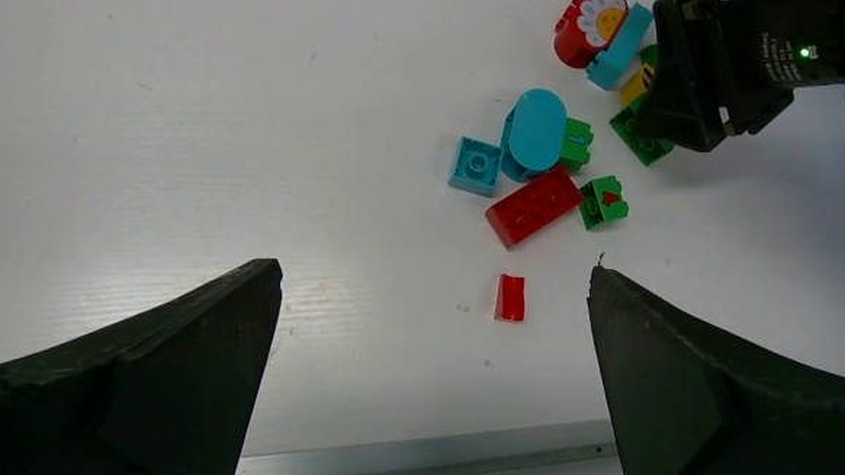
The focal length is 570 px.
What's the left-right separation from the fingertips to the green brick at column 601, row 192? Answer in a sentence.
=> The left/right displacement of the green brick at column 601, row 192 relative to the tool tip is 108 mm to the right.
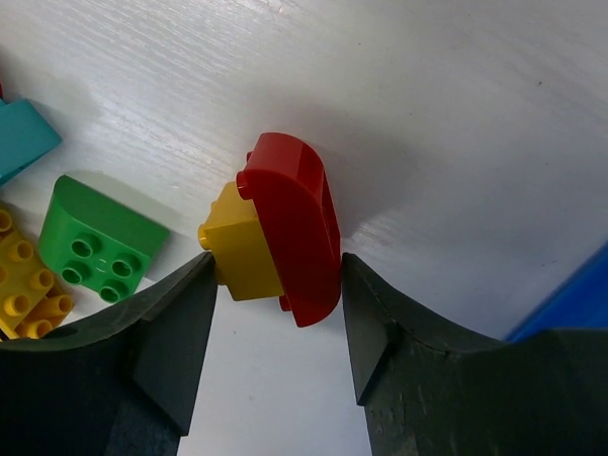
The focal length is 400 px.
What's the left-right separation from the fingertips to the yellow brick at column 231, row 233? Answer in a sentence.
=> The left/right displacement of the yellow brick at column 231, row 233 relative to the tool tip is 14 mm to the left.
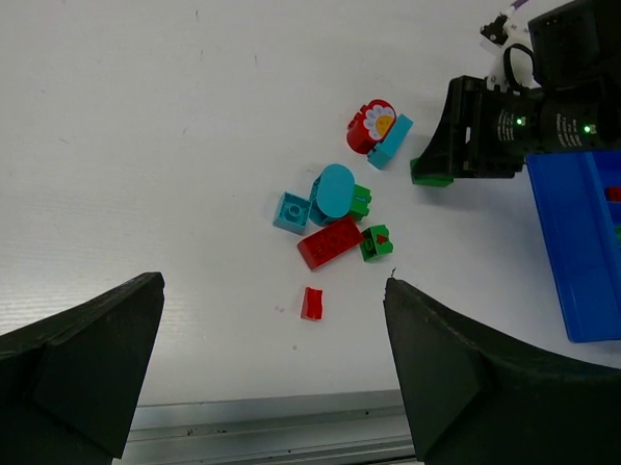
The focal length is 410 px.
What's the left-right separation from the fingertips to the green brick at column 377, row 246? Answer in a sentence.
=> The left/right displacement of the green brick at column 377, row 246 relative to the tool tip is 97 mm to the right.
